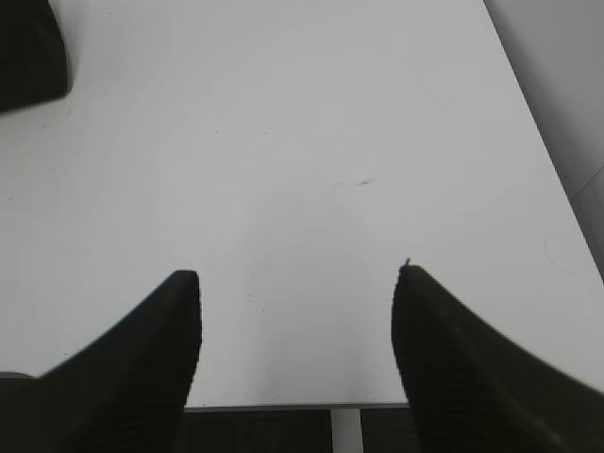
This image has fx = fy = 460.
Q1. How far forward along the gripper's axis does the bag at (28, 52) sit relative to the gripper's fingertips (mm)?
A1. 328

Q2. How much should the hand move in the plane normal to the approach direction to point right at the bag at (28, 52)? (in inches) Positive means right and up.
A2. (-8.9, 1.2)

